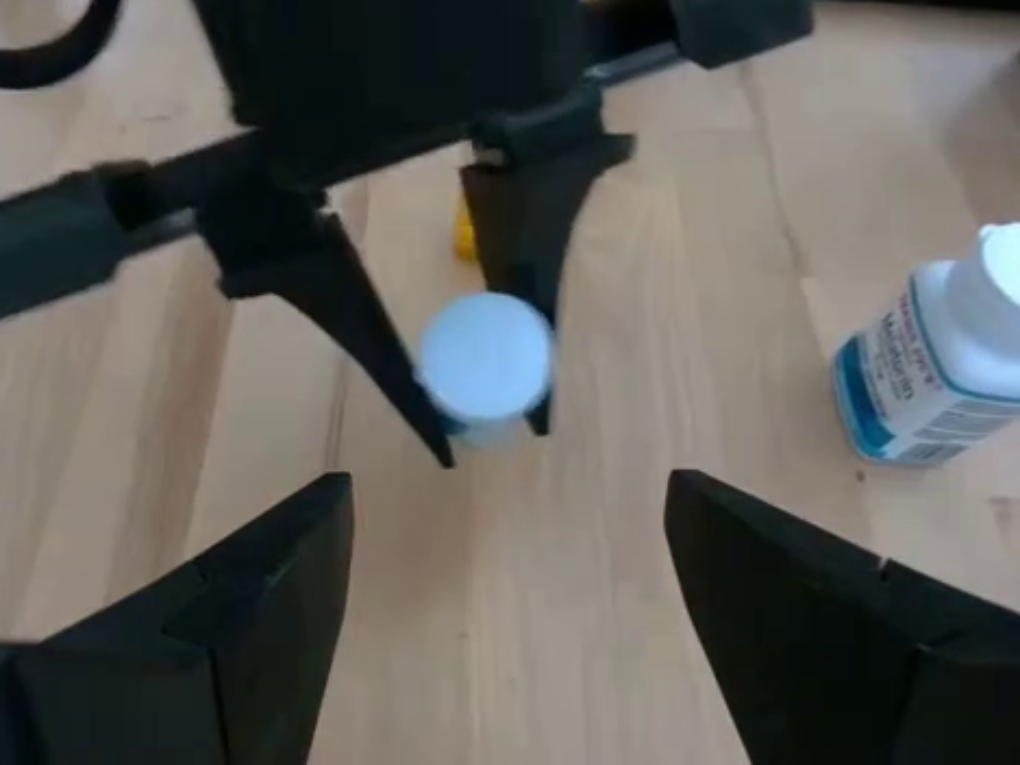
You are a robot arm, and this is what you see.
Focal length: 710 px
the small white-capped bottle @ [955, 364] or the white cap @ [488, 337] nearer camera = white cap
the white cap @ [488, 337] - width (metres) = 0.03
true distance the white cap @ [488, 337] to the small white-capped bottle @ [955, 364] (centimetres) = 16
